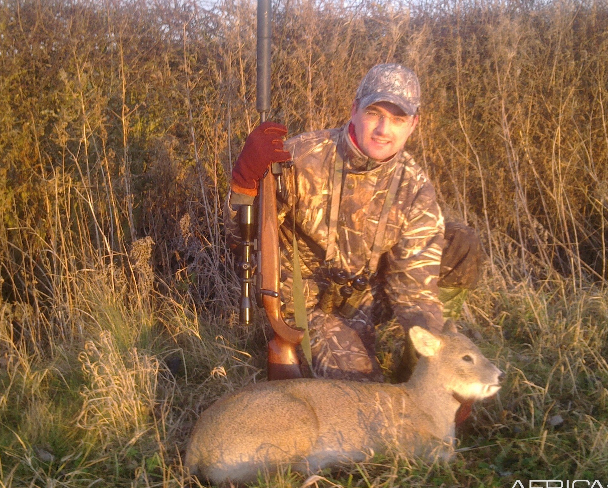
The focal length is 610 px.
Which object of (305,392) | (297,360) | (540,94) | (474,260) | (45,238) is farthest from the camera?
(540,94)

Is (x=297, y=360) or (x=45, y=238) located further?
(x=45, y=238)

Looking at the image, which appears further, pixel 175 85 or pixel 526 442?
pixel 175 85

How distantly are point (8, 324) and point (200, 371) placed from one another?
1.74 m

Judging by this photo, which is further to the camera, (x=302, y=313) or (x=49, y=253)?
(x=49, y=253)

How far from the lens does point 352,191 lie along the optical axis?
425 centimetres

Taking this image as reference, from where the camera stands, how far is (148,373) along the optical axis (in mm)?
3846

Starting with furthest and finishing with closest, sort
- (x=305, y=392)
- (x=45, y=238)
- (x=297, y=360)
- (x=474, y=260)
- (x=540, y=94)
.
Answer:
(x=540, y=94)
(x=45, y=238)
(x=474, y=260)
(x=297, y=360)
(x=305, y=392)

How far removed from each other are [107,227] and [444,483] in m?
3.82

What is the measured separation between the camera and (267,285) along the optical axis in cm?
377

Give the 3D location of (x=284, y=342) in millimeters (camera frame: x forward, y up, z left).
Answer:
(3696, -598, 117)

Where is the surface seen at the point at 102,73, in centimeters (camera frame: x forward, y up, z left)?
(554, 155, 183)

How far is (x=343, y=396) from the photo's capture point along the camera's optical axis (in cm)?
323

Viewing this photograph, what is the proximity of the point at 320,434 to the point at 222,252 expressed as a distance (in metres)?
2.83

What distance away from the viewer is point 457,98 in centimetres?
648

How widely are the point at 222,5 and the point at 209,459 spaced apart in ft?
14.8

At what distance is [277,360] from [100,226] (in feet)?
8.36

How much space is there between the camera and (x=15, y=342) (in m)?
4.97

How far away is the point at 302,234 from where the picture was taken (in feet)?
14.7

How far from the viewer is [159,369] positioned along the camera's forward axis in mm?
4078

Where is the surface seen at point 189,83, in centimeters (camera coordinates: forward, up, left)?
(570, 150, 108)

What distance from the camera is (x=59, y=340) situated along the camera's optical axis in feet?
15.4

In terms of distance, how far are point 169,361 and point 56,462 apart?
119 cm
